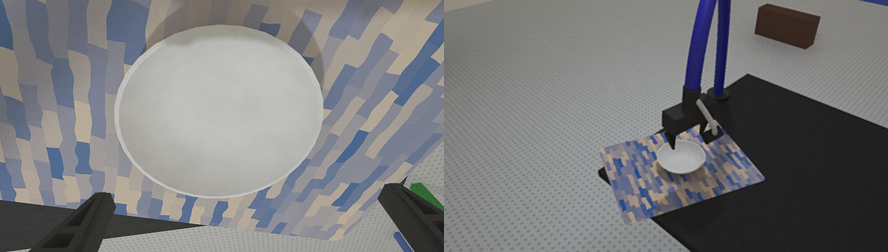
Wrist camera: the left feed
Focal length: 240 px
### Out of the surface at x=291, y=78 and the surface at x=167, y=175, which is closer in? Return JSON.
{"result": "surface at x=291, y=78"}

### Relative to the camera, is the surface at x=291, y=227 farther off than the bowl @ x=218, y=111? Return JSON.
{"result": true}

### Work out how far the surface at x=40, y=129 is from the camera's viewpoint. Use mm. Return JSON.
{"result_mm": 202}

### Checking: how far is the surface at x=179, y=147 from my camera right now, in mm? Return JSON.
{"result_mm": 210}

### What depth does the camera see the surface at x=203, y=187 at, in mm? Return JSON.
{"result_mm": 215}

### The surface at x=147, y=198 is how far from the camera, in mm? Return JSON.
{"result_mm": 260}

